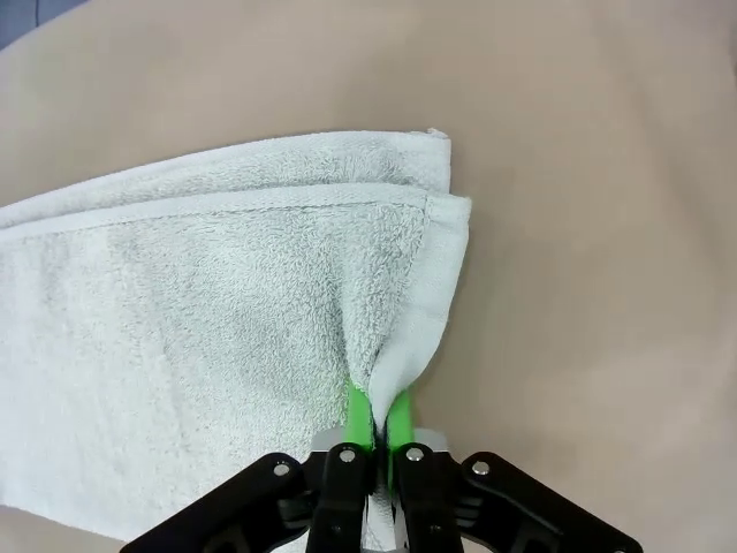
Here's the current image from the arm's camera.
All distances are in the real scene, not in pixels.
Straight-line distance, point (210, 209) to point (334, 414): 3 in.
Point (334, 414) lies at roughly 6 in from the camera.
The estimated distance from point (280, 188) to point (592, 36) is 5 in.
The distance from the camera to point (210, 209) is 5 in.
Between point (684, 519) and point (280, 188), the one that comes first in depth is point (280, 188).
Looking through the camera, point (592, 36) is about 5 in away.
The distance separating point (304, 113) and point (684, 519) is roughly 12 in.
The distance from the camera to point (304, 113) is 5 in.
